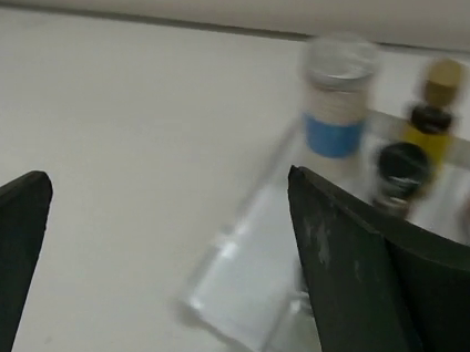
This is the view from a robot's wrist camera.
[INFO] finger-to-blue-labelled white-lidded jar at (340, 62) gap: 23.1 cm.
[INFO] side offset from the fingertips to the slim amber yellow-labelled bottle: Right: 19.5 cm.
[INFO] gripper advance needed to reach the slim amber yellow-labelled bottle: 13.2 cm.
